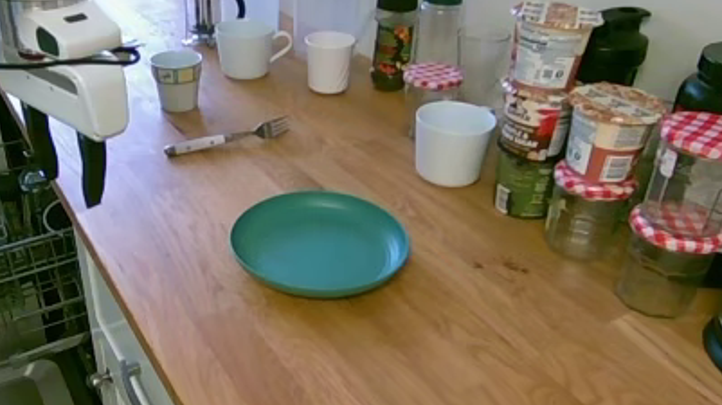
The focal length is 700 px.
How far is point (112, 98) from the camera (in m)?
0.653
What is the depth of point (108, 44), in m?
0.641
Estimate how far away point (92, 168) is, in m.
0.719
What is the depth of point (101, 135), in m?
0.662
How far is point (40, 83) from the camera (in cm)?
70.1
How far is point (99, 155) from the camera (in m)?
0.717
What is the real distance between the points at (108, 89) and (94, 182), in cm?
12.2
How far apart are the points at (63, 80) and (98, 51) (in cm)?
5.6
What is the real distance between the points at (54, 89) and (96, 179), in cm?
10.2
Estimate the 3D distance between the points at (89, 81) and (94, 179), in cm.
12.7
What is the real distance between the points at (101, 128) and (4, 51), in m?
0.174
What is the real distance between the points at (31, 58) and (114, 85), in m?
0.092
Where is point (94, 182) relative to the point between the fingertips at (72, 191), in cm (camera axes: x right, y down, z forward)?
3.6, -0.7, -5.0
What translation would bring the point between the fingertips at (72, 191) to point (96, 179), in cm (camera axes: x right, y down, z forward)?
3.8, -1.1, -5.1
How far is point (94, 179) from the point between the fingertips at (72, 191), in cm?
6.5
